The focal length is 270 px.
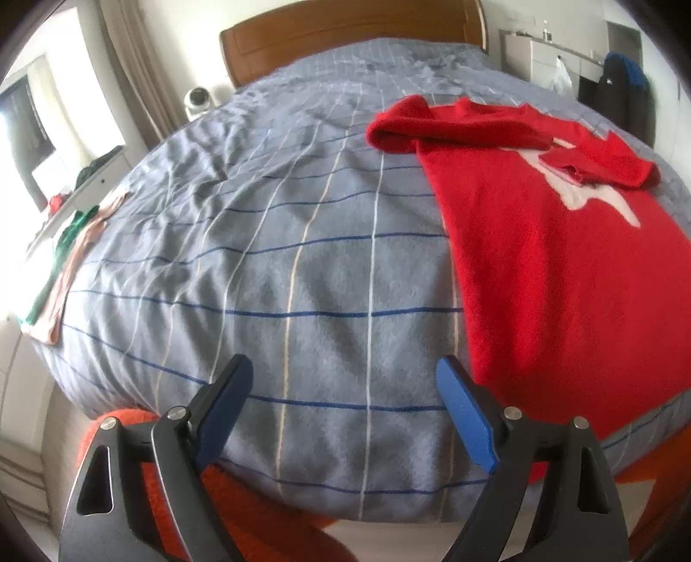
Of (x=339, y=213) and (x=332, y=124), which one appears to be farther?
(x=332, y=124)

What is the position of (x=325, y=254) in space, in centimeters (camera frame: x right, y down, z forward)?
(-1.2, -2.1, 17.4)

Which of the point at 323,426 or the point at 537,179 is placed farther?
the point at 537,179

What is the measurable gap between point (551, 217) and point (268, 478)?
0.843ft

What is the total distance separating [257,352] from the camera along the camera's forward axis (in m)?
0.151

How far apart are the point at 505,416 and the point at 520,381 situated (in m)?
0.059

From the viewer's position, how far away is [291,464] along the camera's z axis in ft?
0.407

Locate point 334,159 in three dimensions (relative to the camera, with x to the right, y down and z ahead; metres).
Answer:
(-0.010, -0.137, 0.267)

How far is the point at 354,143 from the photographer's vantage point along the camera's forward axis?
0.953 ft

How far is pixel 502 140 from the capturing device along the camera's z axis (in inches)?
9.08

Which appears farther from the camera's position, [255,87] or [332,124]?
[255,87]

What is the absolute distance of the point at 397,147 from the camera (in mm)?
250

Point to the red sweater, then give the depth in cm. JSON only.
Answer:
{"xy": [561, 268], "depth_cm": 12.6}

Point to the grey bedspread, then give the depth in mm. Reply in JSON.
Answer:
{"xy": [268, 268], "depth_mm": 179}

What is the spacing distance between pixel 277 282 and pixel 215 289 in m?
0.050

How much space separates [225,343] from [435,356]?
0.417 ft

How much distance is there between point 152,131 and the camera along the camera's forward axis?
5.078 feet

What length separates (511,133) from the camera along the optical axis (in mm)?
228

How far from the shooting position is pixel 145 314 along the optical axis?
17.8cm
